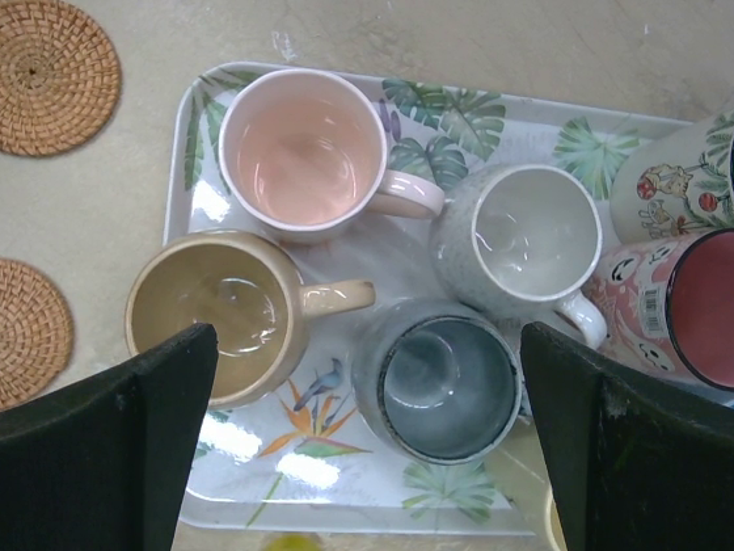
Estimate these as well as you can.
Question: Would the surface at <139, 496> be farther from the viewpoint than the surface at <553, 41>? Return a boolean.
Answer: False

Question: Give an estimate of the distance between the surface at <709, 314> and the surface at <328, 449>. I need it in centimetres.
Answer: Just about 26.6 centimeters.

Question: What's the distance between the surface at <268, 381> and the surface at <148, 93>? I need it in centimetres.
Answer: They're about 22.1 centimeters apart.

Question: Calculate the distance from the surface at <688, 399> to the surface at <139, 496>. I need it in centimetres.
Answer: About 10.5 centimeters, straight-line.

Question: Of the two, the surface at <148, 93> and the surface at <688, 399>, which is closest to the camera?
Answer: The closer one is the surface at <688, 399>.

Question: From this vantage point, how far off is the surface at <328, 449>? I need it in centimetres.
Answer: The depth is 35.3 centimeters.

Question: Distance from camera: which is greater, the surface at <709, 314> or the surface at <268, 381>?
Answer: The surface at <709, 314>, by depth.

